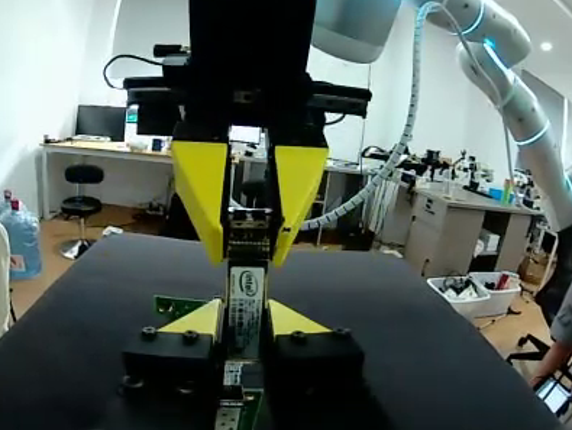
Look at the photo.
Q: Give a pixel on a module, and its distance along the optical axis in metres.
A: (x=249, y=275), 0.10 m
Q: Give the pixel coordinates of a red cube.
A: I'd need a view that shows the red cube, and this one doesn't.
